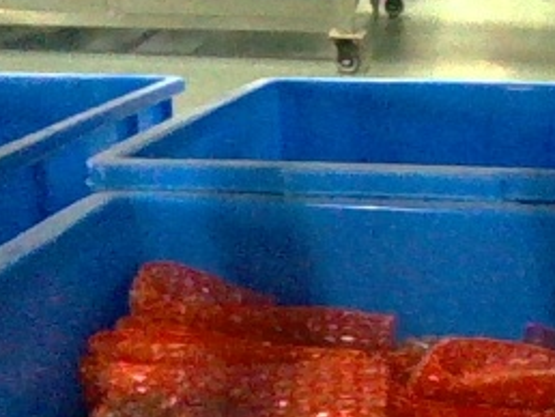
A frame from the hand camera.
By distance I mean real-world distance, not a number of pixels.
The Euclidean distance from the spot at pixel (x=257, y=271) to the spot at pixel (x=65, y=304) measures 0.110 m.
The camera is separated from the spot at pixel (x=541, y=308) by 0.467 m.
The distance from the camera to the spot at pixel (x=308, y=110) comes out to 0.941 m.
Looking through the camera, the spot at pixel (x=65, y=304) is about 0.429 m away.
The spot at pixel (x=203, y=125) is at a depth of 0.696 m.
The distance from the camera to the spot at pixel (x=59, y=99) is 0.996 m.
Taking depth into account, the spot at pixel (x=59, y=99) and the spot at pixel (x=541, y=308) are 0.673 m apart.
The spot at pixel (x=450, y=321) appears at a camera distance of 0.479 m.
